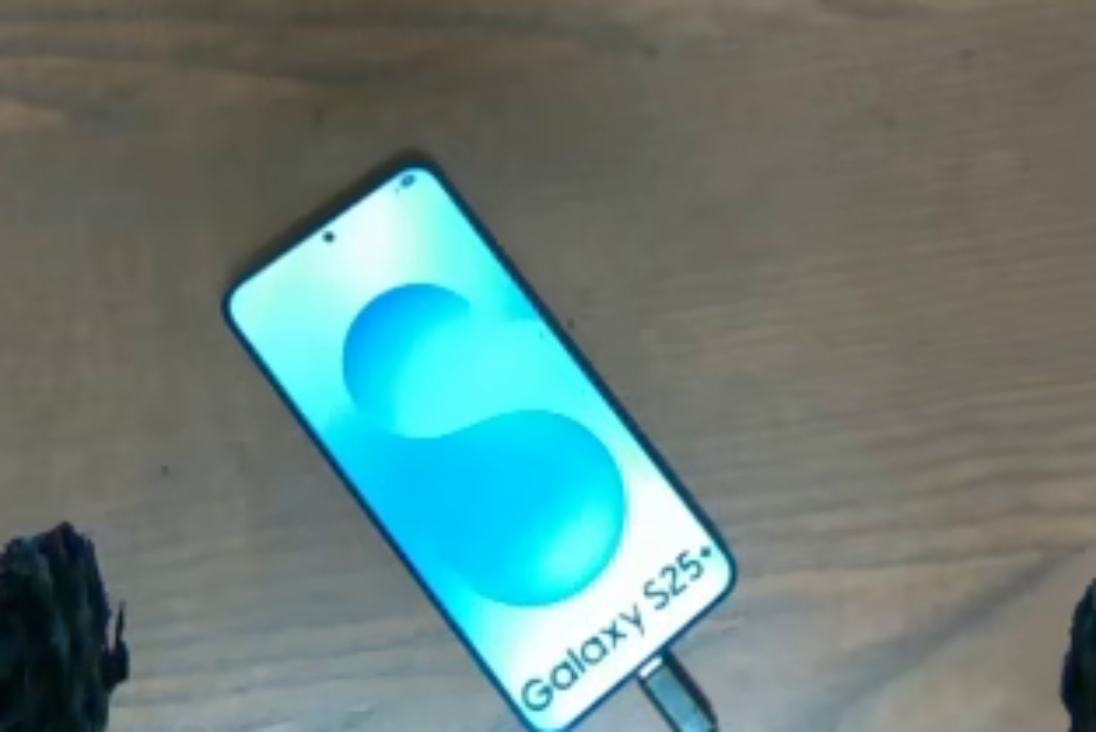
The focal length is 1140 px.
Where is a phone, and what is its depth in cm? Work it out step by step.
Position in the image: (555, 541)
Edge pixels: (312, 218), (647, 663)
Span in the image = √((647 − 312)² + (663 − 218)²) = 557 px
Actual span ≈ 15.9 cm
Depth = focal length × actual span / span in the image = 1140 × 15.9 / 557 = 32.5 cm
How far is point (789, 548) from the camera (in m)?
0.34
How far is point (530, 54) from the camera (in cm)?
36.2
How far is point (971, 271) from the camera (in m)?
0.37
